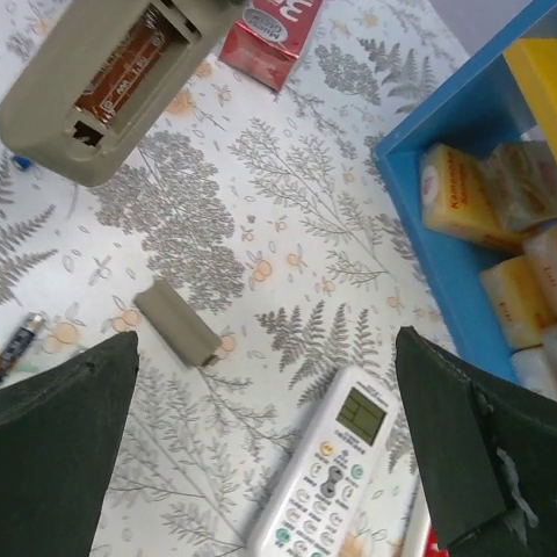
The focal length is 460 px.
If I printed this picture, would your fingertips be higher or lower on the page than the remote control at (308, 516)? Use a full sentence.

In the picture, the fingertips appear higher than the remote control at (308, 516).

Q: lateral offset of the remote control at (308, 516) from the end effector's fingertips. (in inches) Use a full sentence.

The side-to-side move that centers the gripper on the remote control at (308, 516) is 0.9in right.

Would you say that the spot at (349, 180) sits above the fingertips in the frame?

Yes.

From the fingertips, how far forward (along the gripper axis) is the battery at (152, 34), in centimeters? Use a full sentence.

Depth-wise, along the approach, the battery at (152, 34) lies in front of the fingers by 8.9cm.

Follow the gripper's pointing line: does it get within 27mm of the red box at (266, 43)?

Yes.

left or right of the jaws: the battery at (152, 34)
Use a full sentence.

To bring the tool in line with the battery at (152, 34), nudge it left.

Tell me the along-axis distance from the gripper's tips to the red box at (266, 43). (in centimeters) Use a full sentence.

Counting only the direction the gripper points, the red box at (266, 43) is ahead of the jaw tips by 26.3cm.

